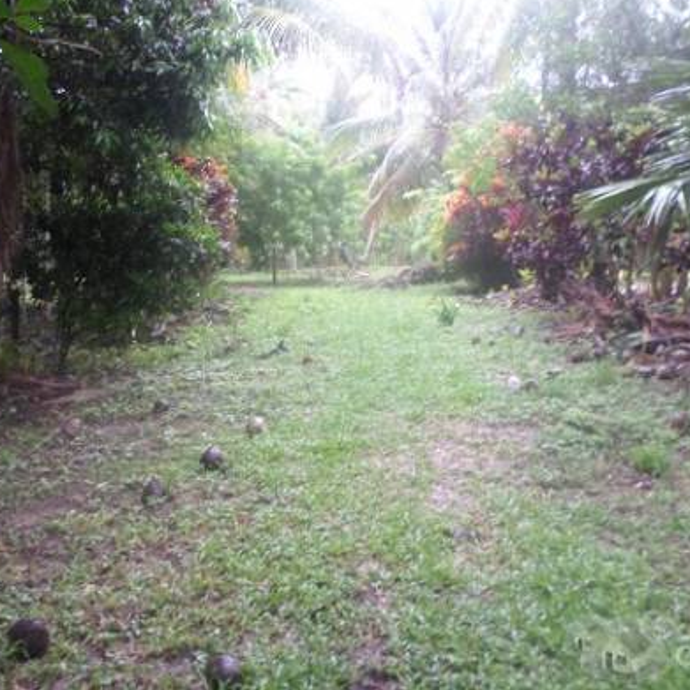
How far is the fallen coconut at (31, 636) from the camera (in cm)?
194.3
